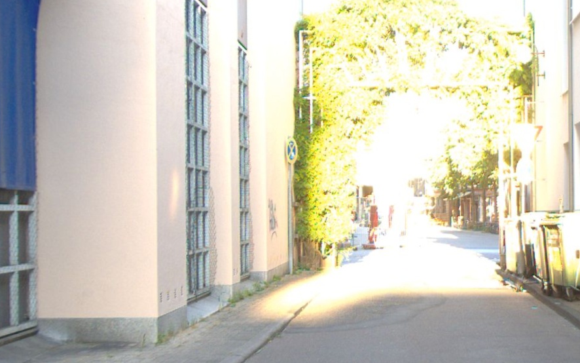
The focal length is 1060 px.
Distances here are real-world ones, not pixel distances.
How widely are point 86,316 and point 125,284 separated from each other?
0.55m

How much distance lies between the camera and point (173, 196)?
41.7 feet

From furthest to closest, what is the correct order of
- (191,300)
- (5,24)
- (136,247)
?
(191,300)
(136,247)
(5,24)

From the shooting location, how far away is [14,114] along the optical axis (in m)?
11.3

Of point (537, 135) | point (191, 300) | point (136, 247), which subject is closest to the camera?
point (136, 247)

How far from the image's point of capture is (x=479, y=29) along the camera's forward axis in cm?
2701

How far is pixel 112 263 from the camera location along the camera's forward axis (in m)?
12.1

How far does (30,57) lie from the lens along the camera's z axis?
39.1 feet

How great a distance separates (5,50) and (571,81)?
493 inches

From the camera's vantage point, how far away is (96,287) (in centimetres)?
1209

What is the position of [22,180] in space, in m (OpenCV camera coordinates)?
(-2.79, -0.01, 11.60)

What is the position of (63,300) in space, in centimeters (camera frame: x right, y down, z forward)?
(-249, 126, 1209)

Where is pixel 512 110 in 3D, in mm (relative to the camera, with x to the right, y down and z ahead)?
(5791, -1771, 27180)

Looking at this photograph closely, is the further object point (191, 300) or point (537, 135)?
point (537, 135)

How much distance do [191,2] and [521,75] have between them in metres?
13.3

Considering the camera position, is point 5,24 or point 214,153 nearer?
point 5,24

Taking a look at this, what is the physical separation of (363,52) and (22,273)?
56.2ft

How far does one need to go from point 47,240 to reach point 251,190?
959 centimetres

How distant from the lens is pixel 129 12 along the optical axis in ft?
39.5

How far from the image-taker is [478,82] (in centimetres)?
2729

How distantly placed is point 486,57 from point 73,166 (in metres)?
17.1

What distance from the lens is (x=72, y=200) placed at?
1213 centimetres

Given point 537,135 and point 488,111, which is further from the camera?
point 488,111
